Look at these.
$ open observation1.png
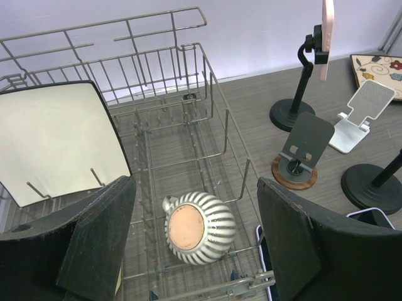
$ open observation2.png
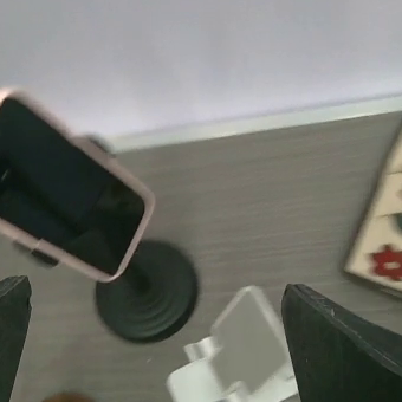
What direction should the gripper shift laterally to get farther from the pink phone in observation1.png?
Left.

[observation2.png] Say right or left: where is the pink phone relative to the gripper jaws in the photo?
Left.

